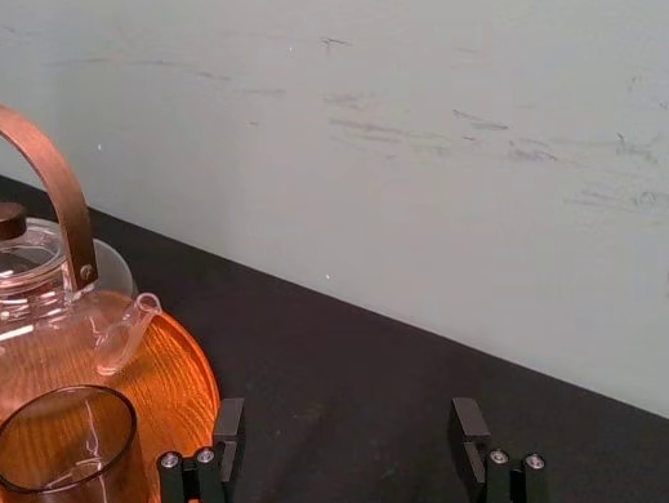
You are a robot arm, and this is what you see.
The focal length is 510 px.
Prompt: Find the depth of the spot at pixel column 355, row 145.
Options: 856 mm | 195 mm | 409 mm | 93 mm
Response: 409 mm

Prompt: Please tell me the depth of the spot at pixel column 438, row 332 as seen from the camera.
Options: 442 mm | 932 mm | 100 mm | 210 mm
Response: 442 mm

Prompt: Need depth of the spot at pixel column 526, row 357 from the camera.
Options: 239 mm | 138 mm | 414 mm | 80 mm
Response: 414 mm

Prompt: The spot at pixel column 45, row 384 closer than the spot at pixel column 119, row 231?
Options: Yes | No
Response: Yes

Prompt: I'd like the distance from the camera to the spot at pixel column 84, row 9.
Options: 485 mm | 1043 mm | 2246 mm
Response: 485 mm

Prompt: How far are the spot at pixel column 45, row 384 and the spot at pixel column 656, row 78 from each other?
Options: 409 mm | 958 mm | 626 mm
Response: 409 mm

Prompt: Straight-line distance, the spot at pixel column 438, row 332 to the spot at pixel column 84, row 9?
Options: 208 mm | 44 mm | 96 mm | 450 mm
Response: 450 mm

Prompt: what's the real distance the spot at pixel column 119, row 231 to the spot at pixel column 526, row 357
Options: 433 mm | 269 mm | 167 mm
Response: 433 mm

